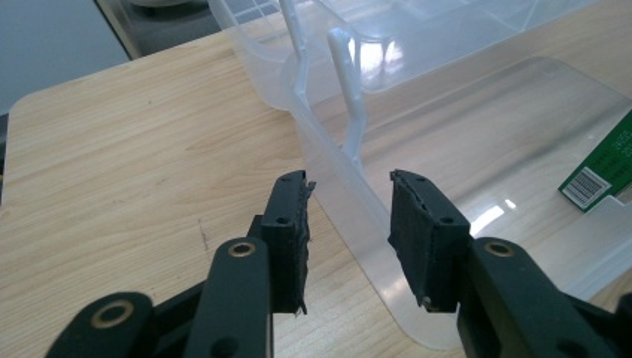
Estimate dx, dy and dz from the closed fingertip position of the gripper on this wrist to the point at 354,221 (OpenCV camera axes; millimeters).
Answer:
(19, 27, 134)

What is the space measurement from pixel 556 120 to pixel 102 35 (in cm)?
138.9

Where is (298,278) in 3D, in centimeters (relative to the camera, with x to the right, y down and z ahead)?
(-0.4, 2.5, 7.9)

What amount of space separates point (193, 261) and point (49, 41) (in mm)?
1288

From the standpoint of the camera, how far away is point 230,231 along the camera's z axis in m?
0.249

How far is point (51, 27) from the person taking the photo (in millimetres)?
1066

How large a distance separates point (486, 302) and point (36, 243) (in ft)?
1.049

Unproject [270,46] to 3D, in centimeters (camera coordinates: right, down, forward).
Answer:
(-5.4, -15.9, 39.0)

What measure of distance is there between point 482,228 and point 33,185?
1.255 ft

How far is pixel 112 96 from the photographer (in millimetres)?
357

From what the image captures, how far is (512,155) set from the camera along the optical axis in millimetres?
273

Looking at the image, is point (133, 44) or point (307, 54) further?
point (133, 44)

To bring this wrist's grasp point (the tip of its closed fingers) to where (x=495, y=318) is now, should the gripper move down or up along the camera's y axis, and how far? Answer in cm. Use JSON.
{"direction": "down", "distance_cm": 1.9}

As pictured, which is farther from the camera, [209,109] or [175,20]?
[175,20]

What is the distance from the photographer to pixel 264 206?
0.260 metres

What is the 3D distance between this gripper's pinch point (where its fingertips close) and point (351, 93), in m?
0.057

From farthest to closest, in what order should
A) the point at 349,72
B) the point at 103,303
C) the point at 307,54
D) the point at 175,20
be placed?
the point at 175,20 > the point at 307,54 > the point at 349,72 > the point at 103,303

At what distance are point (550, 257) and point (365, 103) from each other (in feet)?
0.652

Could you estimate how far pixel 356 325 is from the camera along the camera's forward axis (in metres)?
0.204

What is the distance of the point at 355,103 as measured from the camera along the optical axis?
5.87 inches

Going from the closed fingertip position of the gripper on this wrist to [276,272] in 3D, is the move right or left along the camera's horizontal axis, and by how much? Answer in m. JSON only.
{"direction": "left", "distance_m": 0.020}

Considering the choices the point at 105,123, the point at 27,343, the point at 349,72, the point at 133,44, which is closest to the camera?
the point at 349,72

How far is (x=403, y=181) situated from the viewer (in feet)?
0.327

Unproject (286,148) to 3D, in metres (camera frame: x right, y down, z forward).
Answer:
(-0.026, -0.027, 0.294)

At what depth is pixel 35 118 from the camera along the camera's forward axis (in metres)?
0.343

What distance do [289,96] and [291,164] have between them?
10.0 centimetres

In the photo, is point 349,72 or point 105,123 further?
point 105,123
